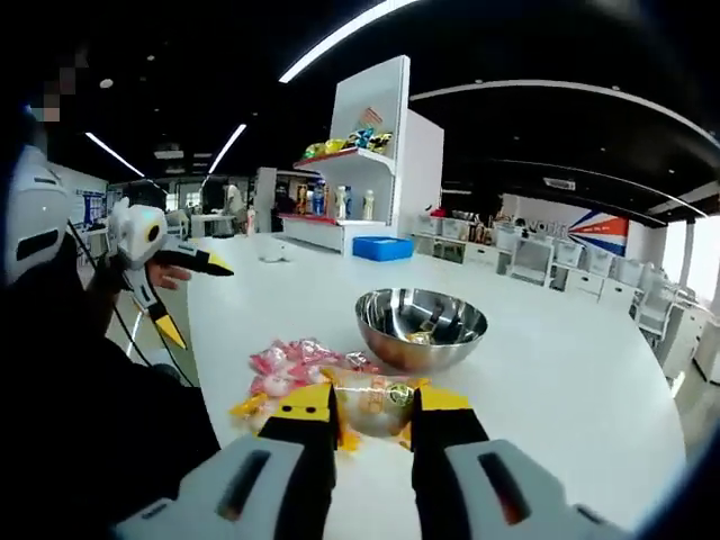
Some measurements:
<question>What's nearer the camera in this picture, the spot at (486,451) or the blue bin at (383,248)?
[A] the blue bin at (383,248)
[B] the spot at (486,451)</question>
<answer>B</answer>
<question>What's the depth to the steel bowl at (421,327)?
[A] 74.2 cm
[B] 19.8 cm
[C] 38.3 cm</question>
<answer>C</answer>
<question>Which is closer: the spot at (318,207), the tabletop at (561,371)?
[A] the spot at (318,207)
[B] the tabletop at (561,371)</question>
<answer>B</answer>
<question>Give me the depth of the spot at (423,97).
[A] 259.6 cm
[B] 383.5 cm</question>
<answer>A</answer>
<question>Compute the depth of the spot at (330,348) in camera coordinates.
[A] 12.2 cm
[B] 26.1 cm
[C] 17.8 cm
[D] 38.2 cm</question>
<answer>D</answer>
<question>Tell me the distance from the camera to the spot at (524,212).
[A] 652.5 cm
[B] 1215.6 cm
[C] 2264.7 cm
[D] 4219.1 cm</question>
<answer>A</answer>
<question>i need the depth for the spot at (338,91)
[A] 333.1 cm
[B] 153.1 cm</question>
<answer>B</answer>
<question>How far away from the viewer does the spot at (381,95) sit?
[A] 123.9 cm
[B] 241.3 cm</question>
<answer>A</answer>
